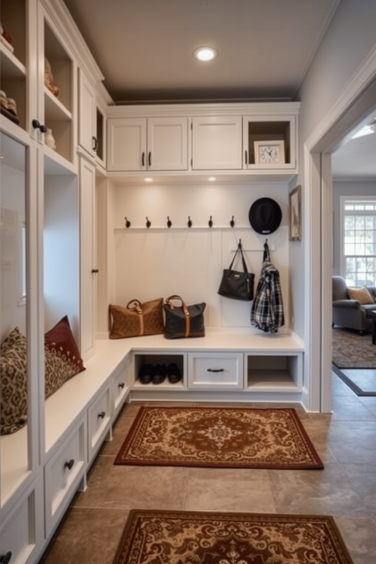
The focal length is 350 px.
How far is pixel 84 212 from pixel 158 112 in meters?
1.23

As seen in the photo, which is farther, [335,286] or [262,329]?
[335,286]

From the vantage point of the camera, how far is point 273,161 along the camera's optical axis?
311cm

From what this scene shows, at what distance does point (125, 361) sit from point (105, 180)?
1.61 meters

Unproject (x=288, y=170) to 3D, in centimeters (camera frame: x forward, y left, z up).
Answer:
(306, -87, 96)

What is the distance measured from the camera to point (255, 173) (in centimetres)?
309

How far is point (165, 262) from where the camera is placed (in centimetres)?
354

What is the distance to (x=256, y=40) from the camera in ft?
7.86

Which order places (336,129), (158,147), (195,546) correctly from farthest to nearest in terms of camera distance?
(158,147)
(336,129)
(195,546)

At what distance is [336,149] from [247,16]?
3.56 feet

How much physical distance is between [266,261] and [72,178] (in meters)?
1.87

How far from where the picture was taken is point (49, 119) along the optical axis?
225 centimetres

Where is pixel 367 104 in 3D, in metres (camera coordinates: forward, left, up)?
(1.88, -0.95, 0.94)

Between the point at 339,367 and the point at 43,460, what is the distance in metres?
3.47

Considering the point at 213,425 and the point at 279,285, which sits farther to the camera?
the point at 279,285

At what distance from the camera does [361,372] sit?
12.7ft

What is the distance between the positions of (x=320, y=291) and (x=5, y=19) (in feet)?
8.15

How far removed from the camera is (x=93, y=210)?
273 centimetres

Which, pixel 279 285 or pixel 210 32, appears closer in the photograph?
pixel 210 32

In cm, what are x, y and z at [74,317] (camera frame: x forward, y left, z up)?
(241, 77, -24)

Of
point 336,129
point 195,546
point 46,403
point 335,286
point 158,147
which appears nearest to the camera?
point 195,546

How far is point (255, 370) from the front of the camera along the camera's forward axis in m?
3.47

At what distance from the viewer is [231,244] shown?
11.5 ft
